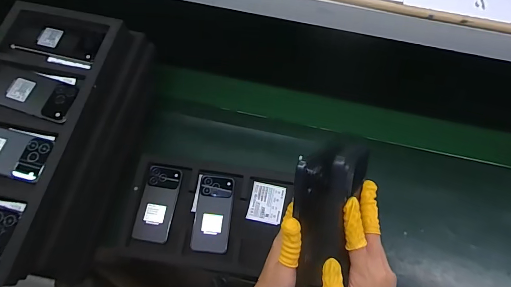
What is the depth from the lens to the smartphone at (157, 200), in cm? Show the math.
Edge pixels: (167, 167), (148, 241)
Physical span across the view: about 16.2 cm
Span in pixels = sqrt((167 - 148)^2 + (241 - 167)^2) = 76 px
Focal length: about 330 px
Depth = focal length * physical span / span in pixels = 330 * 16.2 / 76 = 70.3 cm
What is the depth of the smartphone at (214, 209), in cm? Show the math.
Edge pixels: (218, 176), (208, 252)
Physical span across the view: about 16.4 cm
Span in pixels = sqrt((218 - 208)^2 + (252 - 176)^2) = 77 px
Depth = focal length * physical span / span in pixels = 330 * 16.4 / 77 = 70.3 cm
